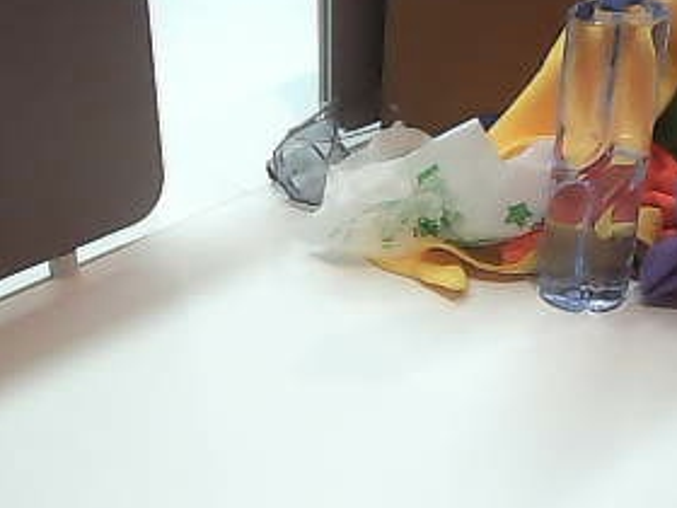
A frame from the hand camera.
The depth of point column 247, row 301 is 80.6 centimetres.
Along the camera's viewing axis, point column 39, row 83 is 73.3 centimetres out.
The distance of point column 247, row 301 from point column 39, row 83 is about 21.2 centimetres.
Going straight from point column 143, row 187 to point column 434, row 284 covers 23.3 centimetres.
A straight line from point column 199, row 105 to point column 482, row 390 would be 57.3 centimetres long.
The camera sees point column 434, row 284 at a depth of 82.3 centimetres.
